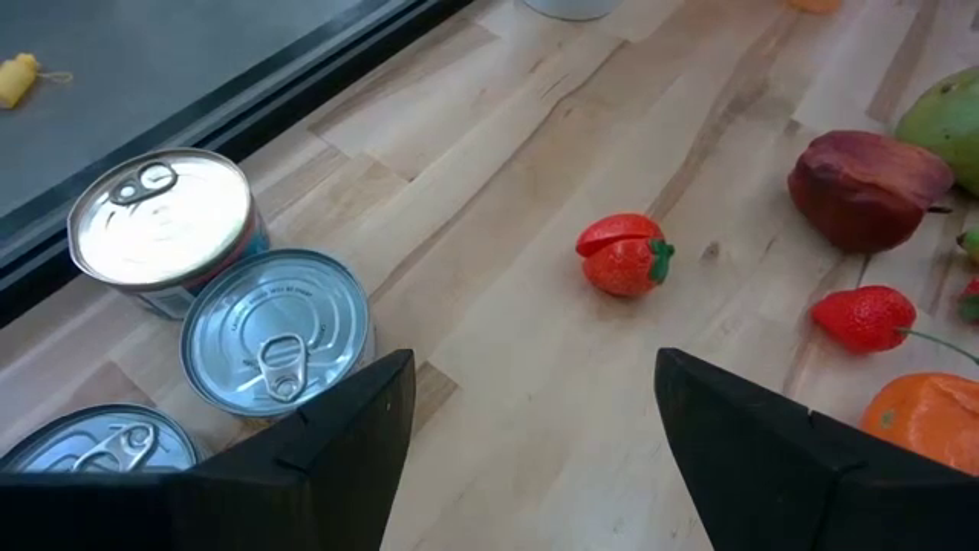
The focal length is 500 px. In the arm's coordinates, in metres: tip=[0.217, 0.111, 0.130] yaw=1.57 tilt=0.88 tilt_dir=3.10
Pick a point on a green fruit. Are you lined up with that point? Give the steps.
Green fruit: at (947, 114)
Going straight down, the gripper lands at: (502, 476)
Offset right in the picture ≈ 0.290 m
Offset up in the picture ≈ 0.216 m
Picture right, in the arm's axes = (cos(yaw), sin(yaw)) = (cos(1.57), sin(1.57)) = (0.001, 1.000)
Picture up, in the arm's axes = (-sin(yaw), cos(yaw)) = (-1.000, 0.001)
Move = offset right × picture right + offset up × picture up = 0.290 × (0.001, 1.000) + 0.216 × (-1.000, 0.001) = (-0.216, 0.290) m
Target = tip + move = (0.217, 0.111) + (-0.216, 0.290) = (0.001, 0.401) m
Length of the move = √((-0.216)² + 0.290²) = 0.362 m
Lined up (within 0.02 m)? 0.362 ≥ 0.02, so no
